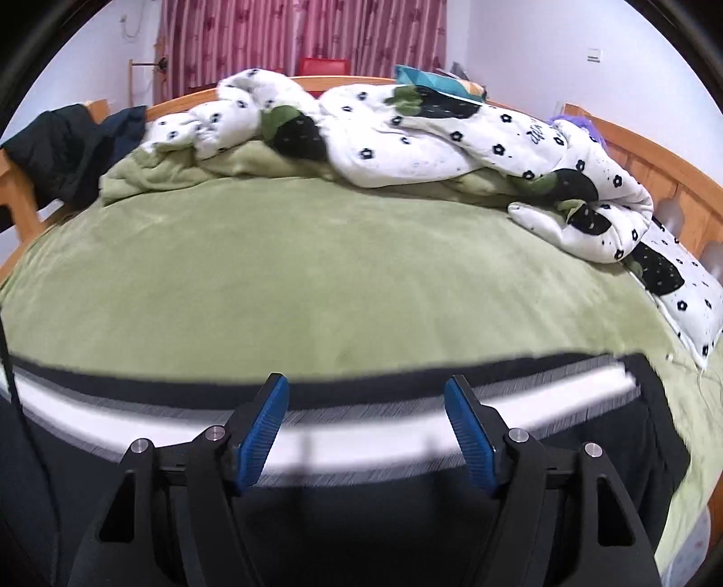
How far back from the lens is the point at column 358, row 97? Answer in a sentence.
The camera is separated from the point at column 358, row 97 by 52.3 centimeters.
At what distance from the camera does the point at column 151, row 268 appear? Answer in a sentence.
The range from the camera to the point at column 151, row 268 is 29.7 centimeters.
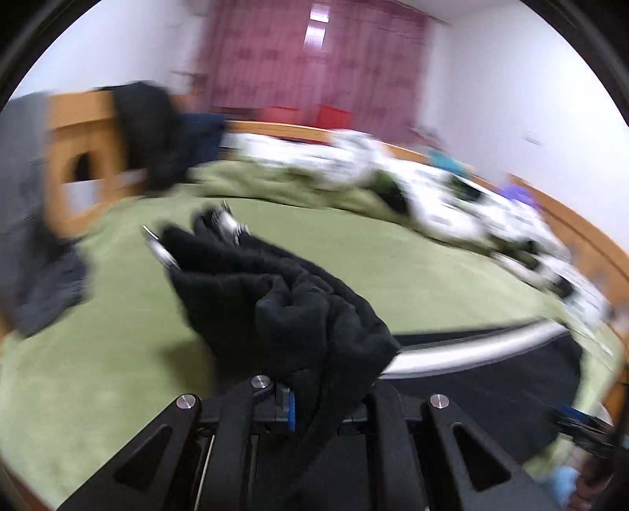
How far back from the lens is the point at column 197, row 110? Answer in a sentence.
The camera is separated from the point at column 197, row 110 by 174.6 centimeters.
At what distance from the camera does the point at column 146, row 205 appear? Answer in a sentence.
The range from the camera to the point at column 146, row 205 is 62.9 centimeters.
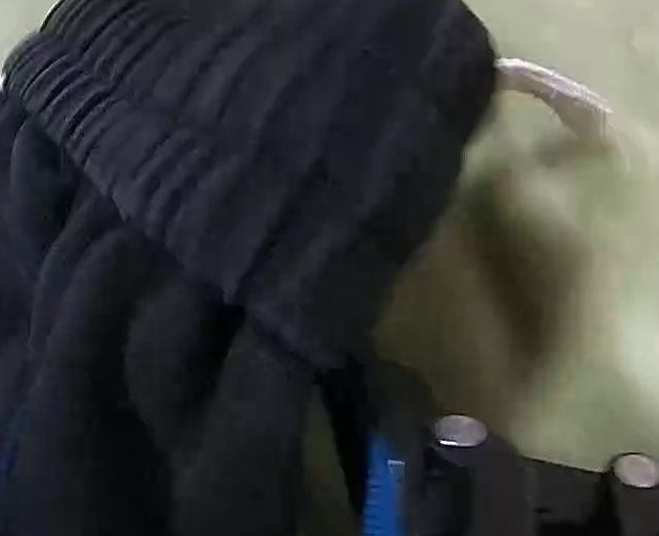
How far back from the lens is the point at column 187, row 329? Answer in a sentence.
The camera is separated from the point at column 187, row 329 by 10.2 centimeters.
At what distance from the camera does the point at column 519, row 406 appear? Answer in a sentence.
The range from the camera to the point at column 519, row 406 is 13.8 centimeters.
